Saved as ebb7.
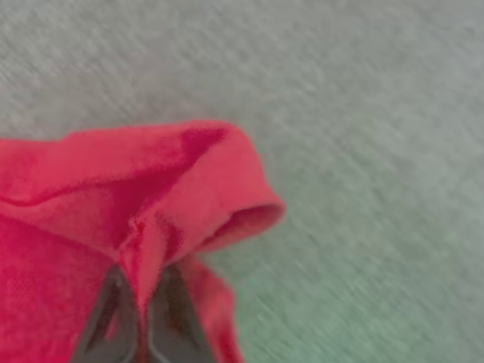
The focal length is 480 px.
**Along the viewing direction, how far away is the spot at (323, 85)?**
0.15 metres

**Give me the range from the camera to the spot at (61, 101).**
0.12 metres

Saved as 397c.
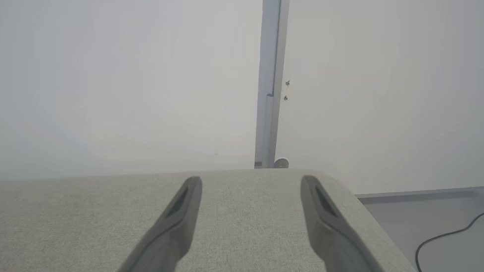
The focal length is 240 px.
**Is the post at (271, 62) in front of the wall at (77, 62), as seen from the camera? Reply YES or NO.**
NO

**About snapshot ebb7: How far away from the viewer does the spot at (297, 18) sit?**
0.15 metres

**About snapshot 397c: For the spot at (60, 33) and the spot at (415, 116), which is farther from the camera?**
the spot at (415, 116)

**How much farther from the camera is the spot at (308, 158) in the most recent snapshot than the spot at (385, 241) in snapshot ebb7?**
0.56 metres

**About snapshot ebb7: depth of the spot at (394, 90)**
0.16 metres

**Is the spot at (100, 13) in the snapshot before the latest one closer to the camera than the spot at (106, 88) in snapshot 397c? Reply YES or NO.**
YES

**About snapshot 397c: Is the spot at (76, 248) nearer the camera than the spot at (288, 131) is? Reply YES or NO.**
YES

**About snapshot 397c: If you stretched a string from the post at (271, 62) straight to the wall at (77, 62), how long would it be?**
0.40 metres

